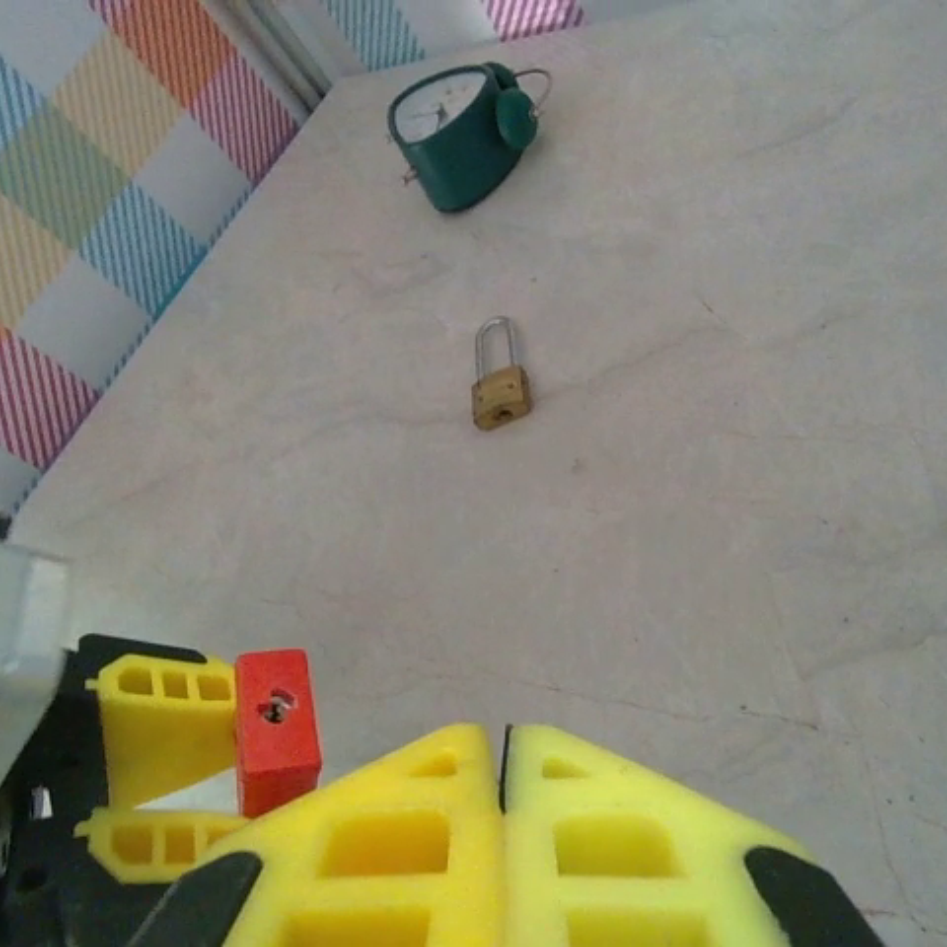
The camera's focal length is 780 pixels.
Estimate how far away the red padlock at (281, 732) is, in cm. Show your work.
Physical size: about 2.1 cm
Edge pixels: (235, 735), (316, 730)
Size in the image = sqrt((316 - 235)^2 + (735 - 730)^2) = 81 px
Distance = focal length * physical size / size in the image = 780 * 2.1 / 81 = 20.2 cm
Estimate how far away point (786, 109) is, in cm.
41.5
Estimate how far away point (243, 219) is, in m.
0.711
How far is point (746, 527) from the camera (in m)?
0.303
